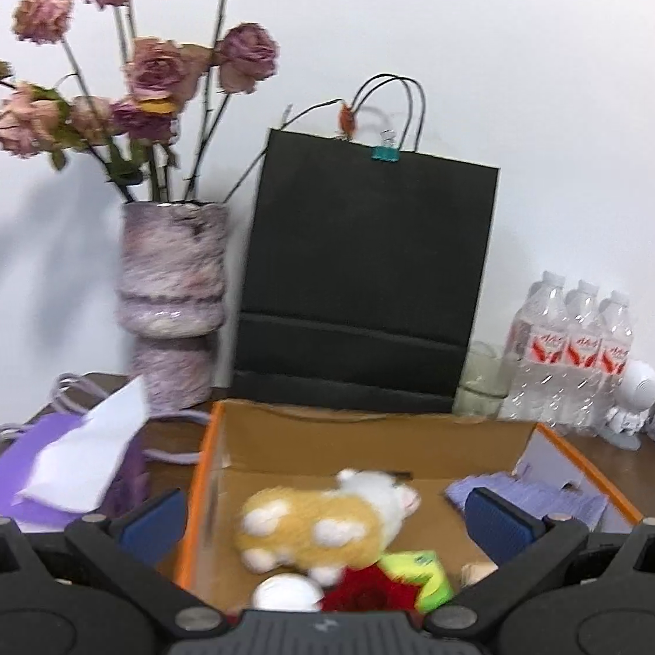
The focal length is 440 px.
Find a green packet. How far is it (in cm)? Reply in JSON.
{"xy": [419, 568], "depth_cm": 28.1}
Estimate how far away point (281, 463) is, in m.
0.405
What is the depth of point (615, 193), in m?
0.497
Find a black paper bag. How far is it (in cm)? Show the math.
Position in the image: (360, 286)
Edges: (246, 261), (476, 299)
Apparent span = √((476 − 246)² + (299 − 261)²) = 233 px
Actual span ≈ 24.6 cm
Depth = focal length × actual span / apparent span = 440 × 24.6 / 233 = 46.5 cm
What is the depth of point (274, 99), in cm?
46.3
